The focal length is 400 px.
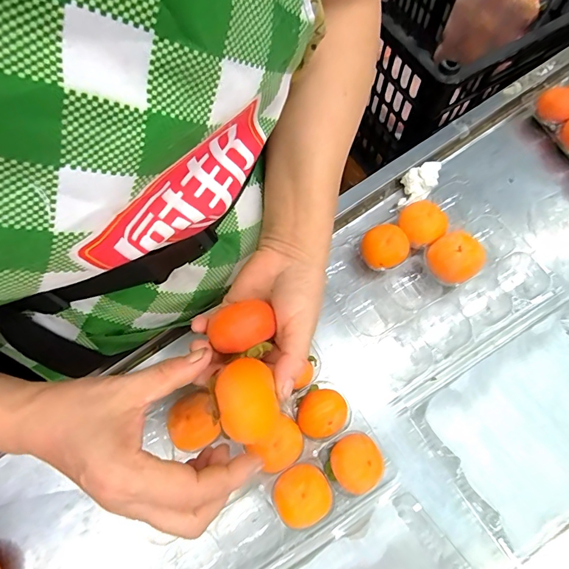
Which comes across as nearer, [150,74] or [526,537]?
[150,74]

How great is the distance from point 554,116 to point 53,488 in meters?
0.71

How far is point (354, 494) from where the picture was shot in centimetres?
35.4

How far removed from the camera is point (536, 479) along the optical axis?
0.38 meters

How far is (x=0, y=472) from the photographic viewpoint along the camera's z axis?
0.38 m

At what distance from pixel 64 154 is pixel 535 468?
459 mm

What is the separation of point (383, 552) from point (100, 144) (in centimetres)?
37.0

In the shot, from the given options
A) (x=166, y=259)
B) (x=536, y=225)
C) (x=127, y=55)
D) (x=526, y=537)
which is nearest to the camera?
(x=127, y=55)

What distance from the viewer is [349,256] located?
45.6 centimetres

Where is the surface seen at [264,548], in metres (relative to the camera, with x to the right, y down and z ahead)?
(-0.019, 0.239, 0.364)

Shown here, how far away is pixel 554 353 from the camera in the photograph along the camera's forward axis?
1.379 feet

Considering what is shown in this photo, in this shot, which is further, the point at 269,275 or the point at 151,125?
the point at 269,275

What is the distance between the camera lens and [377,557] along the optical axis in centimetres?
33.8

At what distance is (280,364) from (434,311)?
0.807 feet

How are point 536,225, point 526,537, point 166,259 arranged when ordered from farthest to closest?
point 536,225
point 526,537
point 166,259

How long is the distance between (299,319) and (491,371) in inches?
9.59

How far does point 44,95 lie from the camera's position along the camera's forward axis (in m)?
0.14

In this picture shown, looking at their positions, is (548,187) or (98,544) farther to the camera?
(548,187)

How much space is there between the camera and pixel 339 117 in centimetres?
29.1

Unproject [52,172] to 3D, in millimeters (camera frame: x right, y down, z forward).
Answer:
(-90, -44, 156)

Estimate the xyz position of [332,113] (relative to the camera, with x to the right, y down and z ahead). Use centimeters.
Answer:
(3.5, -12.3, 28.8)

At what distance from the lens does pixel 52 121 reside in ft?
0.48

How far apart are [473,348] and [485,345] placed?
17 millimetres
